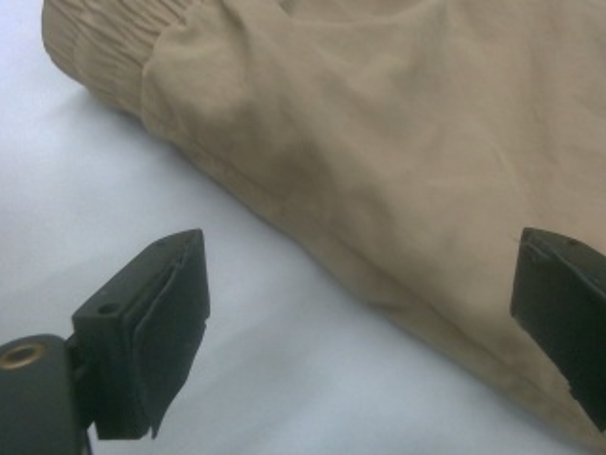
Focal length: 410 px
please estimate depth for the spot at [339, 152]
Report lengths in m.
That's 0.13 m.
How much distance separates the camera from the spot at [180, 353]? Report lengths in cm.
Roughly 8 cm from the viewpoint.
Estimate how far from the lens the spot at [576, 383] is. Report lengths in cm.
I'd say 7 cm.
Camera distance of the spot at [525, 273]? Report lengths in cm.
About 9 cm.
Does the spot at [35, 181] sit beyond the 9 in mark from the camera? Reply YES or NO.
NO
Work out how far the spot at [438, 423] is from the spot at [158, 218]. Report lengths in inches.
5 in
